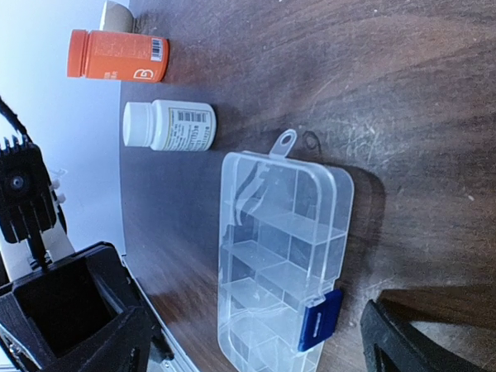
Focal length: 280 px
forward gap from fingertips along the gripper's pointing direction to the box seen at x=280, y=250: 2 inches
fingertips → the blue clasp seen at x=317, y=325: 1 inch
